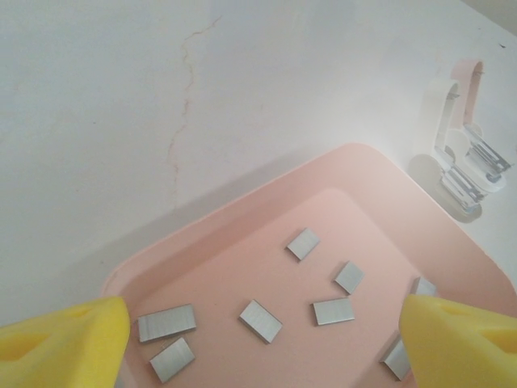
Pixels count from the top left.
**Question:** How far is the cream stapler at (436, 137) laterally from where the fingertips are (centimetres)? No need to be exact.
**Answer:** Right: 13cm

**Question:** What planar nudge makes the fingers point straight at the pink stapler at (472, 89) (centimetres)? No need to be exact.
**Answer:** Right: 17cm, up: 4cm

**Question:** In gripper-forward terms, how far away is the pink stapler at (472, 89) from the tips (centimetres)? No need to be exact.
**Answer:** 20cm

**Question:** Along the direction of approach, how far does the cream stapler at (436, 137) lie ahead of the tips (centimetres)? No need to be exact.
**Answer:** 17cm

